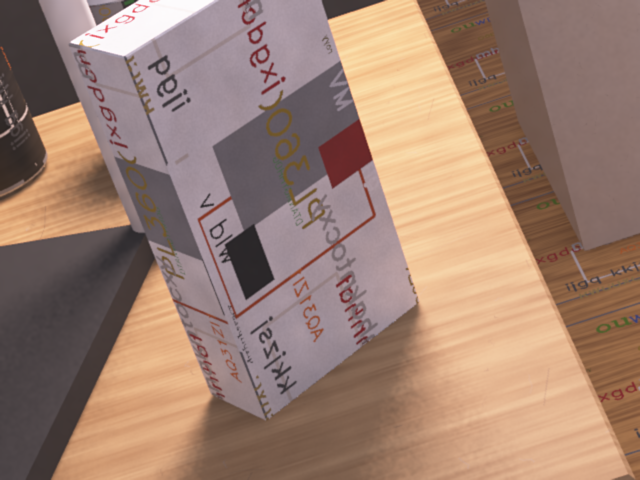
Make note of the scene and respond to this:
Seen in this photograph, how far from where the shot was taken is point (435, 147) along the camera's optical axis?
93.5 cm

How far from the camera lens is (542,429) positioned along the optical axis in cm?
70.8

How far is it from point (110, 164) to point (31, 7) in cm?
43.7

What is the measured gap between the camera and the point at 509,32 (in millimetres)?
2385

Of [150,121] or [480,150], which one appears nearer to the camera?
[150,121]

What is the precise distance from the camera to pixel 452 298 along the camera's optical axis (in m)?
0.808

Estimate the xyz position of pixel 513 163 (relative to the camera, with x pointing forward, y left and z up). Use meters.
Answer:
(2.595, -0.280, 0.111)

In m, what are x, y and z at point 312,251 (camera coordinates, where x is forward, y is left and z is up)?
(0.765, 0.003, -0.005)

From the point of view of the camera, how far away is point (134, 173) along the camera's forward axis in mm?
732

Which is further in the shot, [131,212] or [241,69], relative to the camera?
[131,212]

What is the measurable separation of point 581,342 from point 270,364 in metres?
1.451

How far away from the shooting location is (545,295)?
31.00 inches

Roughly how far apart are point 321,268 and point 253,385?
5.8 cm

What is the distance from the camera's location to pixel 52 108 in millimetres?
1341

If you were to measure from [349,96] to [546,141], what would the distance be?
5.361ft

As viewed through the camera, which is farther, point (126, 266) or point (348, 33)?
point (348, 33)

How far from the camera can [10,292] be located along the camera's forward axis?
90.4 cm

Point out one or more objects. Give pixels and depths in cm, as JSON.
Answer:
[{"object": "box", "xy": [250, 186], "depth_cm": 73.5}]
